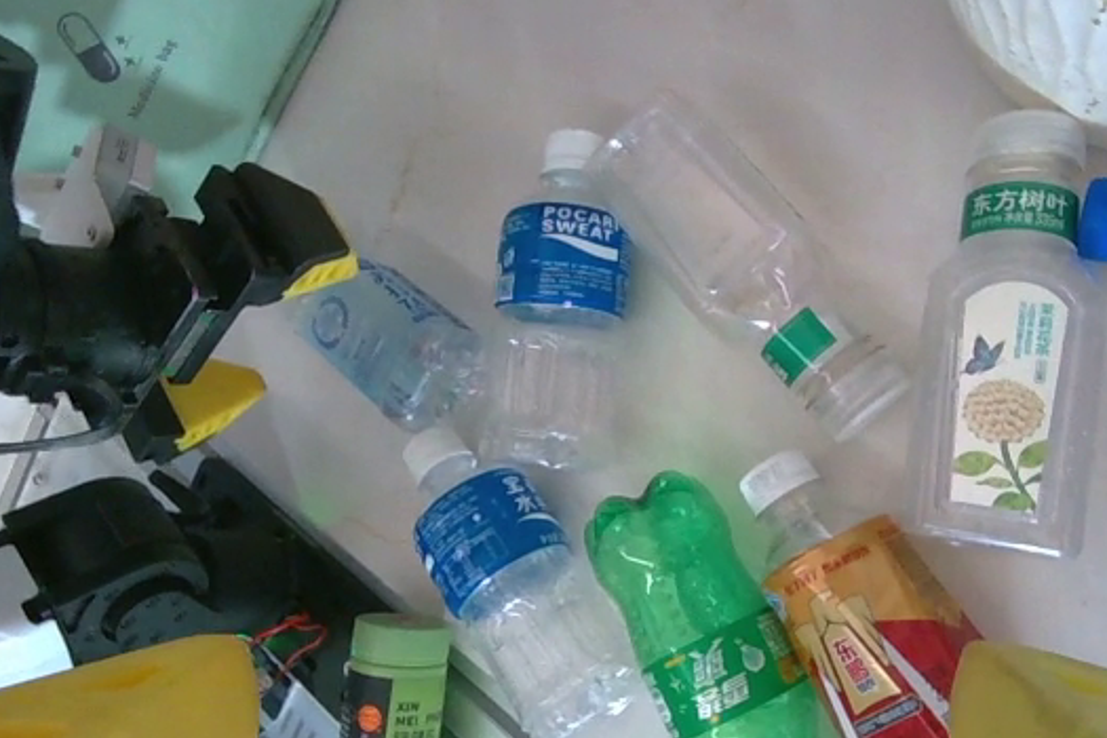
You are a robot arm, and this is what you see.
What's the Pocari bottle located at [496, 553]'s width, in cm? 6.1
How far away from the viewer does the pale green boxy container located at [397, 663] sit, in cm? 40.7
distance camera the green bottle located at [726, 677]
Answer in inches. 12.2
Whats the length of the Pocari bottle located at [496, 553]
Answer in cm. 15.8
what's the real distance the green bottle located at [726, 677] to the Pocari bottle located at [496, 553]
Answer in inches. 4.5
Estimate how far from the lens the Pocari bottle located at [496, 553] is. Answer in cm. 36.6
